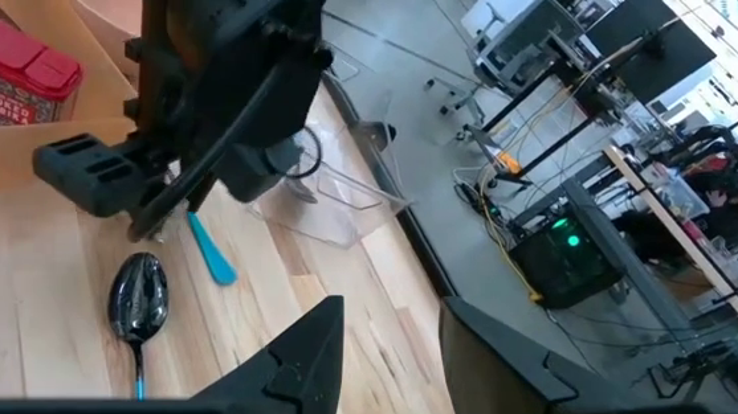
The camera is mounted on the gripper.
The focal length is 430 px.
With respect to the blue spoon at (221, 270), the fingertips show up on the right side of the frame.
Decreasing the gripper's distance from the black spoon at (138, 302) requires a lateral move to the left.
